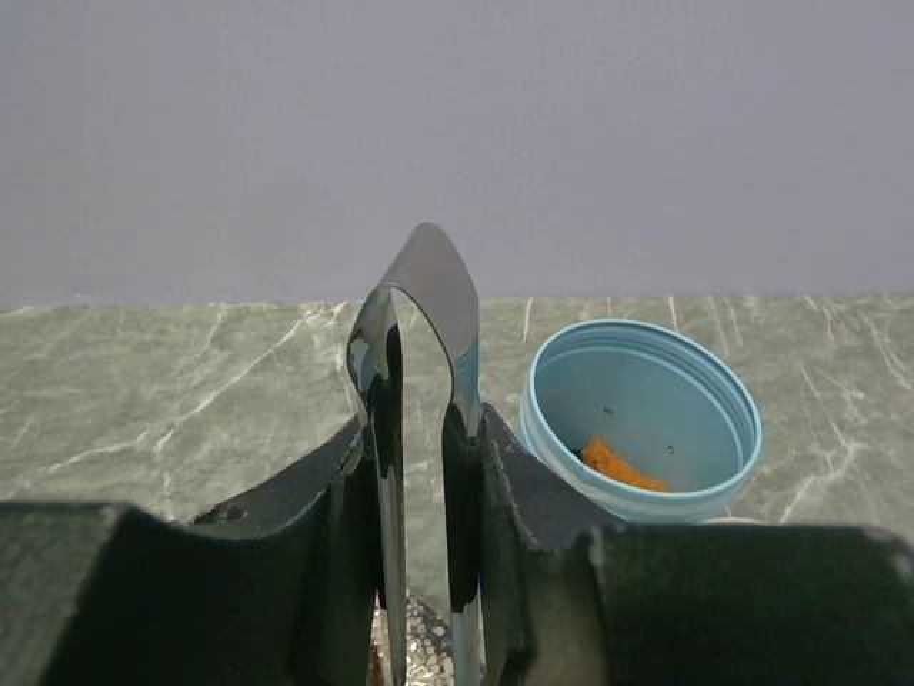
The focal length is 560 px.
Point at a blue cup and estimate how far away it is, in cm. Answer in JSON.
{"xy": [633, 385], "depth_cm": 31.4}
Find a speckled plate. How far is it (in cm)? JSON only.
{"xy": [430, 665], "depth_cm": 29.0}
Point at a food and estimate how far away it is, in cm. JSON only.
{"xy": [597, 456], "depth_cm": 33.7}
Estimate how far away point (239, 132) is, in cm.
41.1
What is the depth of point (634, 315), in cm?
54.5
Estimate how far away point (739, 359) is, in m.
0.512
